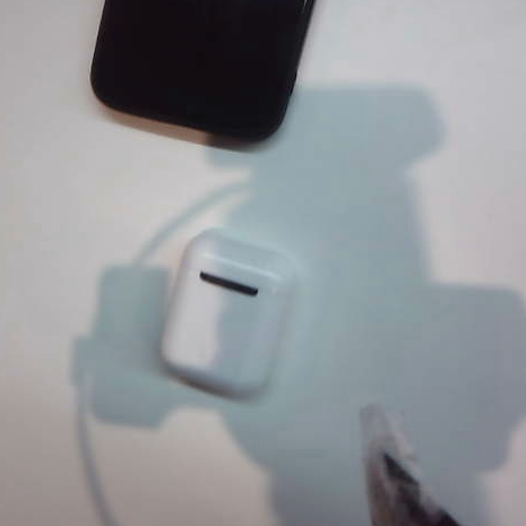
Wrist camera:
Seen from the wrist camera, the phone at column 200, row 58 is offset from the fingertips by 0.2 cm right.
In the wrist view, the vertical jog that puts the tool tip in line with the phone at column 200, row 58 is 4.4 cm up.
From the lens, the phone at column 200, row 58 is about 19.5 cm away.
